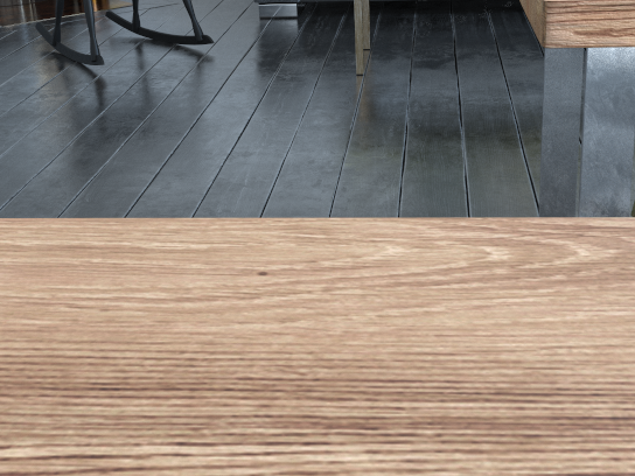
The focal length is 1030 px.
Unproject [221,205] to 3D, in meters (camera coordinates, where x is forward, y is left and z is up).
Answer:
(2.66, 0.25, 0.08)

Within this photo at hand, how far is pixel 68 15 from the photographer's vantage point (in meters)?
5.22

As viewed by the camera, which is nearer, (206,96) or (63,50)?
(206,96)

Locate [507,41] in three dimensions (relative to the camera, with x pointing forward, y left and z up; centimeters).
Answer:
(428, -80, 83)

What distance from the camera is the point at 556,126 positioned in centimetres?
222

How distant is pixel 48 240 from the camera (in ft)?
0.67

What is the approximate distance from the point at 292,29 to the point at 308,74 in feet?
2.80

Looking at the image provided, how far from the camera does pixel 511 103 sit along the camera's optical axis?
3.46 meters

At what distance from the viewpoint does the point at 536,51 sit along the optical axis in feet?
13.4

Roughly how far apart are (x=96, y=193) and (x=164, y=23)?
2.34m

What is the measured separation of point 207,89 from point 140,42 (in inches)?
37.2

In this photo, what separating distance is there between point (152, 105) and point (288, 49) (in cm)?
91

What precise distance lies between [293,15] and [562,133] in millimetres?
2920

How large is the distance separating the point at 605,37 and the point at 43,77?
3109 millimetres

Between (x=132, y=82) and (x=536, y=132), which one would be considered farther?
(x=132, y=82)

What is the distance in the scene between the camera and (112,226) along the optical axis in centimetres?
21

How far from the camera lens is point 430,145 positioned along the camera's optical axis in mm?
3043

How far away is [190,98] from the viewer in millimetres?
3644

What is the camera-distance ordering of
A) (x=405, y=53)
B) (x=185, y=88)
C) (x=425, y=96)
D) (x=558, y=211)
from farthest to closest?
(x=405, y=53), (x=185, y=88), (x=425, y=96), (x=558, y=211)

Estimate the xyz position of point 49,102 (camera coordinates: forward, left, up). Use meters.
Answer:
(3.68, 0.96, 0.49)

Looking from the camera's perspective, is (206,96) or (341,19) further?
(341,19)

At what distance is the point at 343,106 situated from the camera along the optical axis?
3464 mm

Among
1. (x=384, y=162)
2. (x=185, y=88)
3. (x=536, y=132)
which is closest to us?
(x=384, y=162)
